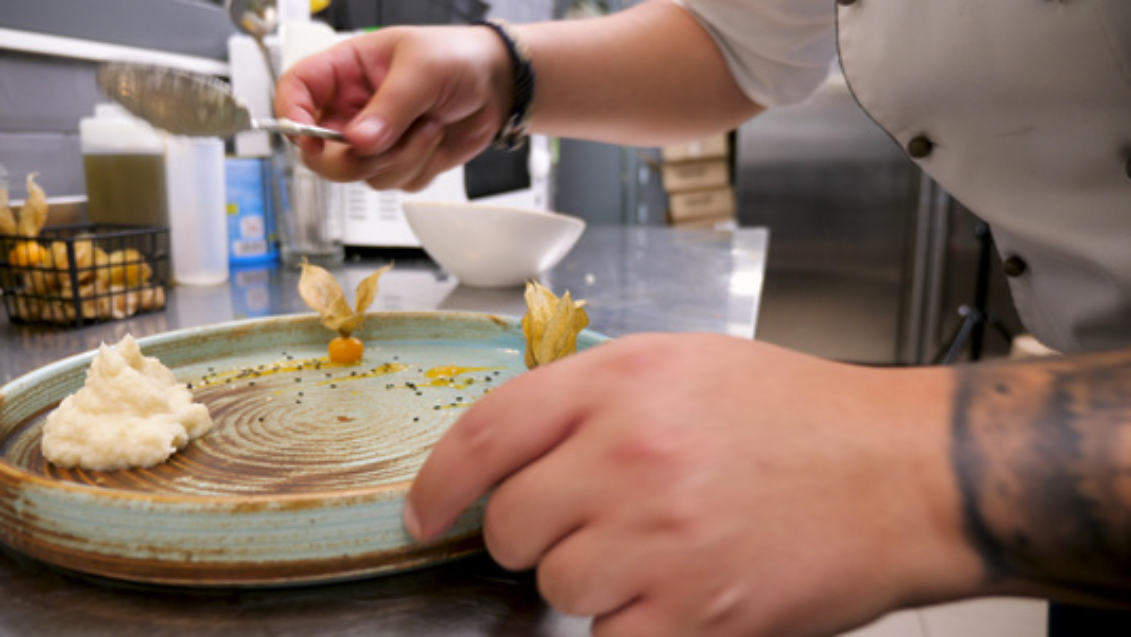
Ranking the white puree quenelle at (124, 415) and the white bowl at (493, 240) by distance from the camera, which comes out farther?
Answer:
white bowl
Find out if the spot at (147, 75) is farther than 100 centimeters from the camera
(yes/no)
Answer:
No
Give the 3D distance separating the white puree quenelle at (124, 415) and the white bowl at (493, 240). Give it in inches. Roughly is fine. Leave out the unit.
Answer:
20
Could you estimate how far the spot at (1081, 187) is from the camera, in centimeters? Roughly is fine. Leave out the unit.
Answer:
60
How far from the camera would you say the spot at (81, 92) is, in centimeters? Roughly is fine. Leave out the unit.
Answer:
106
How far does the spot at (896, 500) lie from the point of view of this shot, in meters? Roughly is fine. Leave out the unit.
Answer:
0.37
